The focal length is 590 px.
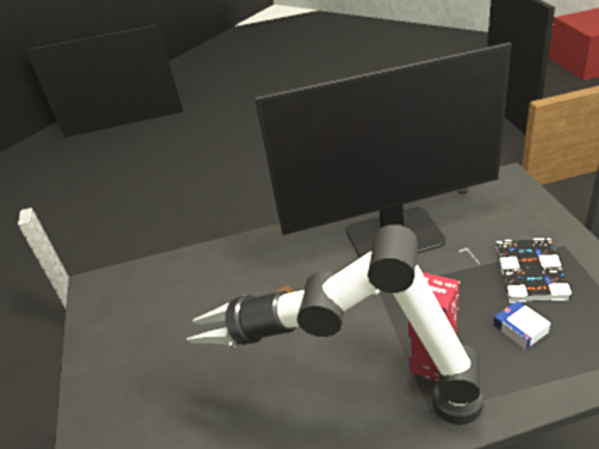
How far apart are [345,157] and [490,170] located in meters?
0.385

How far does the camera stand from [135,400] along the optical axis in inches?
46.72

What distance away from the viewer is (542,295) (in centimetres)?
123.0

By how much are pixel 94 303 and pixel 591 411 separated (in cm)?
110.6

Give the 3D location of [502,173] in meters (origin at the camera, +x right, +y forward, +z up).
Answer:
(0.574, 1.637, 0.145)

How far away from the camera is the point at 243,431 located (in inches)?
42.97

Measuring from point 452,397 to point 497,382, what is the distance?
0.484 feet

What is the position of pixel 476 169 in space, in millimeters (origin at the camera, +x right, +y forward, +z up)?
(430, 1414, 135)

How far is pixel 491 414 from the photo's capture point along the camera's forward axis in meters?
1.039

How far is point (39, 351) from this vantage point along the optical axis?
2464 millimetres

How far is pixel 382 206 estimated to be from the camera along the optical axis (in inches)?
55.56

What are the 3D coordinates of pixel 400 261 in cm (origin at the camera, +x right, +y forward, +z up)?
(14.4, 82.8, -5.3)

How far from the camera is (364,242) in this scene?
1.464m

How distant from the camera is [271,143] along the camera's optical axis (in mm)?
1245

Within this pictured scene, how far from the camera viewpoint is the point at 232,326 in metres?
0.975

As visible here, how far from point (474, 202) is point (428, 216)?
143mm

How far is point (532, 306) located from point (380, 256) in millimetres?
563
